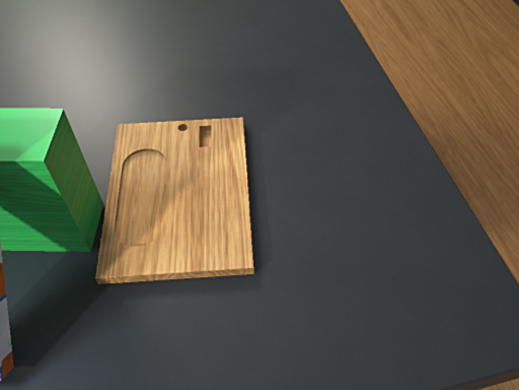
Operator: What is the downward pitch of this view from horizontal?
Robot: 52°
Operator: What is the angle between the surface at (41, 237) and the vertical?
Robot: 0°
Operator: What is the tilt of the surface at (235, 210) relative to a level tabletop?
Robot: 0°
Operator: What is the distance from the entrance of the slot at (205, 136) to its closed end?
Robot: 0.7cm
